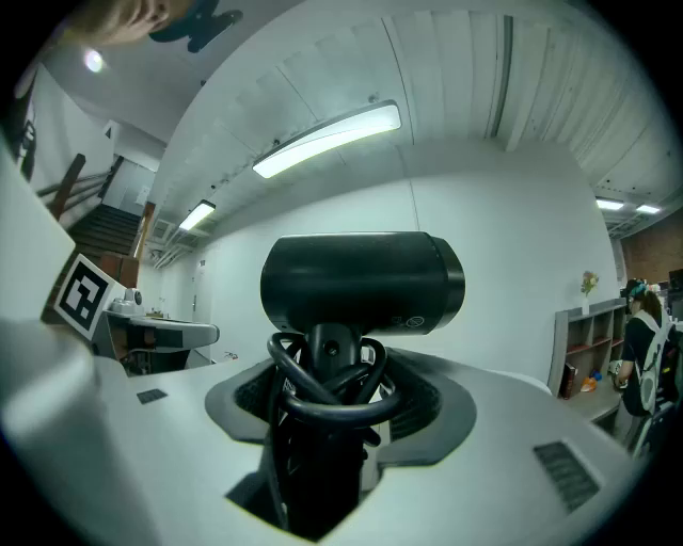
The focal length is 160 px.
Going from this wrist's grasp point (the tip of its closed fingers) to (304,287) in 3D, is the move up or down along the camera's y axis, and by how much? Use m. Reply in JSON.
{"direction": "up", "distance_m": 0.043}

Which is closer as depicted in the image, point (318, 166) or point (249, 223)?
point (318, 166)

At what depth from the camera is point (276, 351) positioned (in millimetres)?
84

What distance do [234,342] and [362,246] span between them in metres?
2.418

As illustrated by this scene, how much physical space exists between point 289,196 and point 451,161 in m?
1.716

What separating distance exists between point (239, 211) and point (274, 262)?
286.5cm

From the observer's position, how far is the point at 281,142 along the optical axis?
1.212 meters

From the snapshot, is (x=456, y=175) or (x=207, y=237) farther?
(x=207, y=237)

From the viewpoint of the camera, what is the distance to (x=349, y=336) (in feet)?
0.308

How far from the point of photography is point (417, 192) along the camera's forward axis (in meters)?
1.140

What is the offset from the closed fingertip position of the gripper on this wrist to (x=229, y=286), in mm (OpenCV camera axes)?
(-1557, 180, 1889)

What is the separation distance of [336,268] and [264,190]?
231.4 centimetres

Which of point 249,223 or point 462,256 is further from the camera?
point 249,223

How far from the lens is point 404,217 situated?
1.157 m

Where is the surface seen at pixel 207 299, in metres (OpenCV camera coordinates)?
(-2.313, 0.509, 2.292)

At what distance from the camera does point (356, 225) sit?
52.10 inches

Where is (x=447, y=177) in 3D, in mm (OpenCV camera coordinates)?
(856, -743, 1049)

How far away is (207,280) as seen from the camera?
7.792 ft

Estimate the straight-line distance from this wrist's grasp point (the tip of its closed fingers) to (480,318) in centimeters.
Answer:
117.6

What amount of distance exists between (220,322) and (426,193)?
2.968 metres

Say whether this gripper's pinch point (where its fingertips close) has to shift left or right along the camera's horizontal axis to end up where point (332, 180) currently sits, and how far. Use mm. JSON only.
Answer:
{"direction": "left", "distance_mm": 83}

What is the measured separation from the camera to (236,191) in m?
1.831

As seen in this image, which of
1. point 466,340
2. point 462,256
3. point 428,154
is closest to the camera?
point 466,340

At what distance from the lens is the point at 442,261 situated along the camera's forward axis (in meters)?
0.086

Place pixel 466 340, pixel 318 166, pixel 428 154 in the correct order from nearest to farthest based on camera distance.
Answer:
1. pixel 466 340
2. pixel 428 154
3. pixel 318 166

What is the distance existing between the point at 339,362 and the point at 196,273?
4000 millimetres

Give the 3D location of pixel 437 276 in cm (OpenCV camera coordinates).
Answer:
(5.5, 0.4, 8.5)
